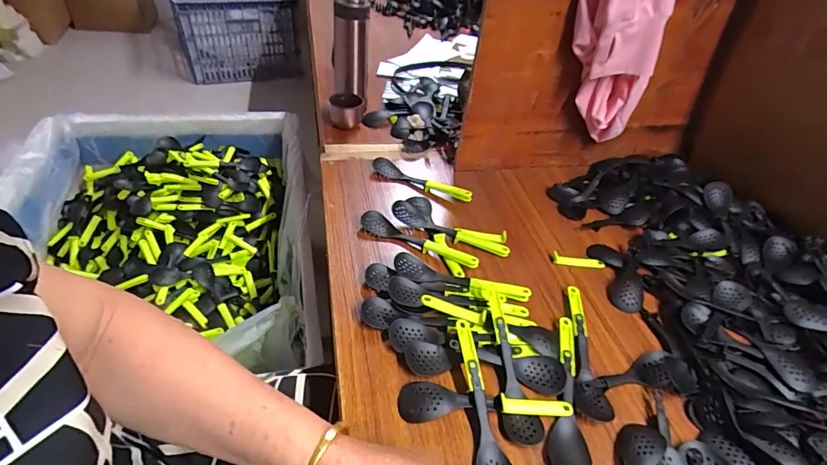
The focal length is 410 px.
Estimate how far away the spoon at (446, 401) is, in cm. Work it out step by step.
Edge pixels: (397, 411), (567, 403)
Actual span across the view ≈ 17.2 cm
Apparent span = √((567 − 397)² + (411 − 403)²) = 170 px
Distance from the camera = focal length × actual span / apparent span = 410 × 17.2 / 170 = 41.5 cm
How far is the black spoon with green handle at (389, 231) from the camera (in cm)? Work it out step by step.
Edge pixels: (361, 215), (474, 268)
Actual span across the view ≈ 17.2 cm
Apparent span = √((474 − 361)² + (268 − 215)²) = 125 px
Distance from the camera = focal length × actual span / apparent span = 410 × 17.2 / 125 = 56.4 cm
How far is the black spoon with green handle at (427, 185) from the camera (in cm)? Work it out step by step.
Edge pixels: (372, 163), (471, 201)
Actual span across the view ≈ 17.4 cm
Apparent span = √((471 − 372)² + (201 − 163)²) = 106 px
Distance from the camera = focal length × actual span / apparent span = 410 × 17.4 / 106 = 67.3 cm
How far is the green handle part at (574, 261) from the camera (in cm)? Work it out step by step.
Edge pixels: (550, 255), (605, 266)
Actual span across the view ≈ 8.1 cm
Apparent span = √((605 − 550)² + (266 − 255)²) = 56 px
Distance from the camera = focal length × actual span / apparent span = 410 × 8.1 / 56 = 59.3 cm
